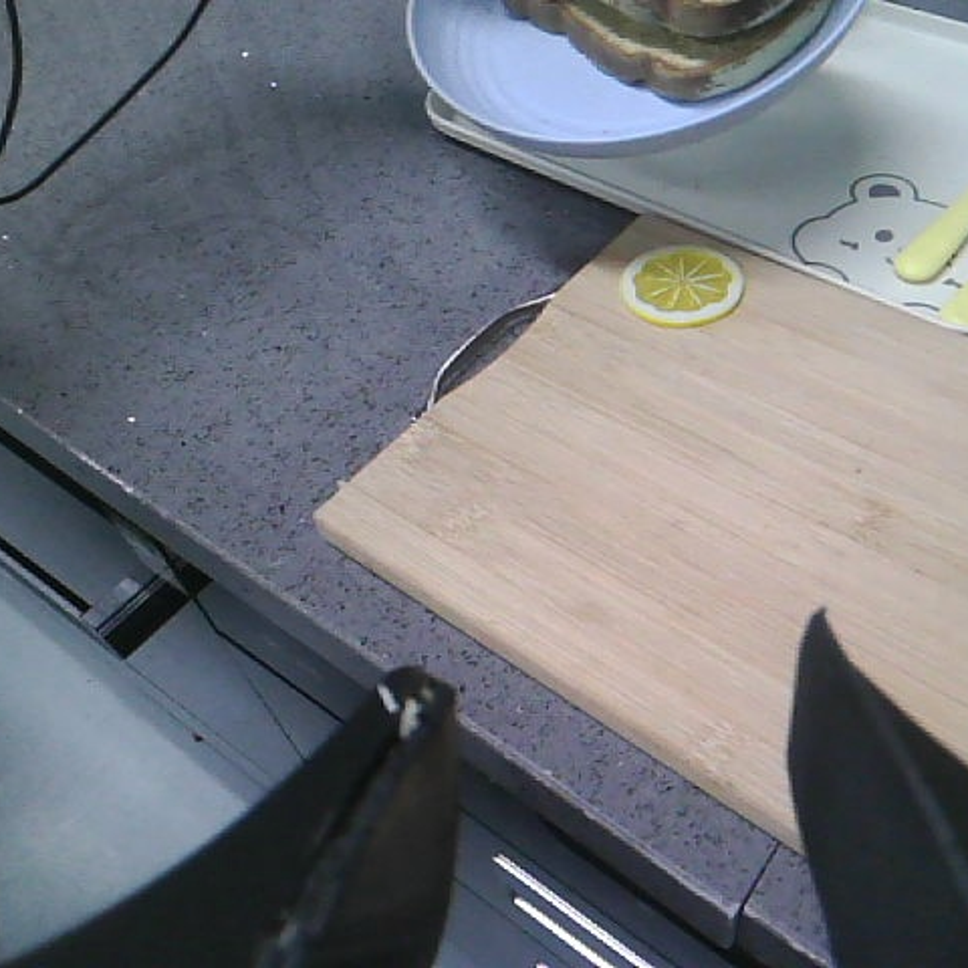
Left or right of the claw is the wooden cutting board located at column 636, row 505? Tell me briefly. The wooden cutting board located at column 636, row 505? right.
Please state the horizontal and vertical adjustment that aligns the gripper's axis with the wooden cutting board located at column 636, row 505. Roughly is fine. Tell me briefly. Move 1 cm to the right and 8 cm down.
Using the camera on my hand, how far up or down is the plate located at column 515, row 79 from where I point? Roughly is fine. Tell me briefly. Offset is 7 cm up.
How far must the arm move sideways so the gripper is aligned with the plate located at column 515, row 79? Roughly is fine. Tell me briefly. Approximately 5 cm to the left.
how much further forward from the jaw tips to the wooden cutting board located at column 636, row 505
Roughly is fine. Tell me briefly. Close to 27 cm.
